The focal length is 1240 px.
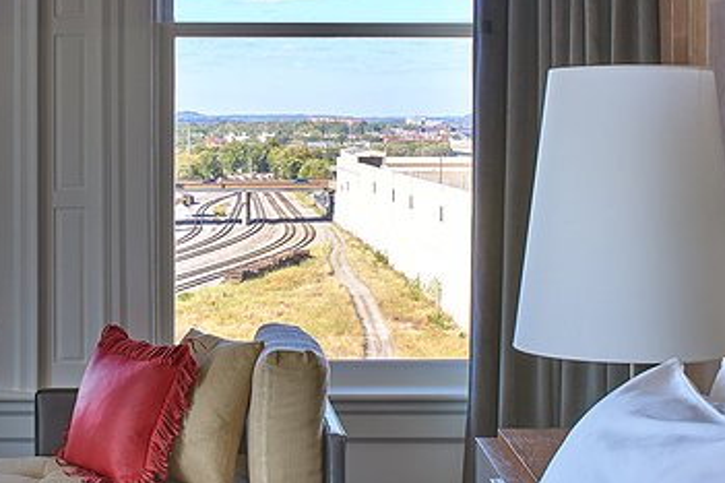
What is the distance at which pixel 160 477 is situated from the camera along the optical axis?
9.91 ft

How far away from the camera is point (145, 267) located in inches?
151

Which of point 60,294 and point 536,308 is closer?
point 536,308

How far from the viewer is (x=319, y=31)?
12.8ft

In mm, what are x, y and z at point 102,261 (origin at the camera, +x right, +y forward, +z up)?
(-804, 3808, -62)

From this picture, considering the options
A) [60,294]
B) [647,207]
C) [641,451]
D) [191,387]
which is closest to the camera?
[641,451]

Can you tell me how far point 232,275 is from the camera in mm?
3946

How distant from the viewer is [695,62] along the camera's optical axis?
3158mm

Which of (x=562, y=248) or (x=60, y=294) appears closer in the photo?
(x=562, y=248)

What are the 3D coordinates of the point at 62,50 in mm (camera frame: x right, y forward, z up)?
(-921, 3739, 586)

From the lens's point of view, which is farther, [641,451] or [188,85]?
[188,85]

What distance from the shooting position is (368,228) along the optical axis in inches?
157

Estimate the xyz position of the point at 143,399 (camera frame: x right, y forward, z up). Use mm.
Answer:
(-544, 3091, -392)

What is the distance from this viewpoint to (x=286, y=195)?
3978 millimetres

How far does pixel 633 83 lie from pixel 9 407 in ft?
7.46

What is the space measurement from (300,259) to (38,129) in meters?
0.92

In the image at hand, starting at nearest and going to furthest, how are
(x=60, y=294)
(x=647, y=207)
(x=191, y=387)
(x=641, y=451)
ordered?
(x=641, y=451) < (x=647, y=207) < (x=191, y=387) < (x=60, y=294)

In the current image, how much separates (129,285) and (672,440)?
2.32 m

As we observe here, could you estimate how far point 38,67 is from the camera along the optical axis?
12.2 feet

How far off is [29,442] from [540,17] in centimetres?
199

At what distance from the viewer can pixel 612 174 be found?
2.35m

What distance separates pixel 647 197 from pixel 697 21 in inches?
37.8

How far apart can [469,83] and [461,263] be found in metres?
0.57
